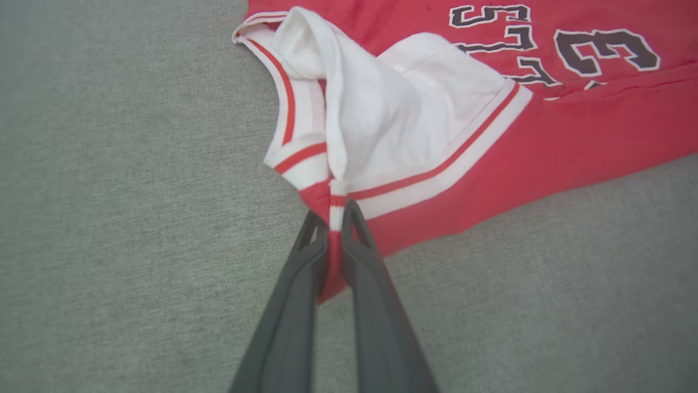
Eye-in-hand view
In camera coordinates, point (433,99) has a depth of 6.2 inches.
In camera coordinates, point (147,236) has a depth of 5.7 inches.
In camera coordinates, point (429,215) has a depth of 5.5 inches.
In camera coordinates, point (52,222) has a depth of 5.8 inches.
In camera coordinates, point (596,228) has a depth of 6.0 inches.
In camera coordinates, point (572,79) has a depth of 7.1 inches.
